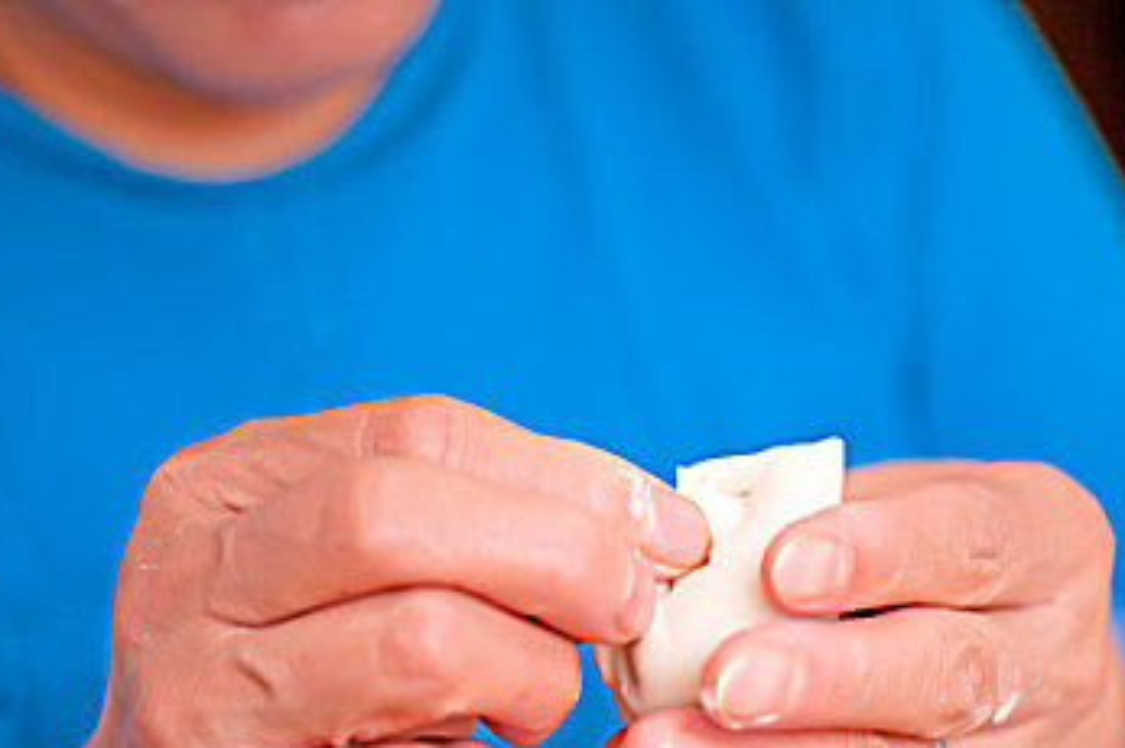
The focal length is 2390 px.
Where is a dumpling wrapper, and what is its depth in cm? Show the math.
Pixel: (729, 567)
Endpoints: (625, 713), (804, 443)
Size in pixels = sqrt((804 - 625)**2 + (713 - 443)**2) = 324 px
Real size ~ 6.3 cm
Distance = focal length * real size / size in pixels = 2390 * 6.3 / 324 = 46.5 cm
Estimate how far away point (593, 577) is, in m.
0.435
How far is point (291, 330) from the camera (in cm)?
62.2
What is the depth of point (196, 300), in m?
0.613
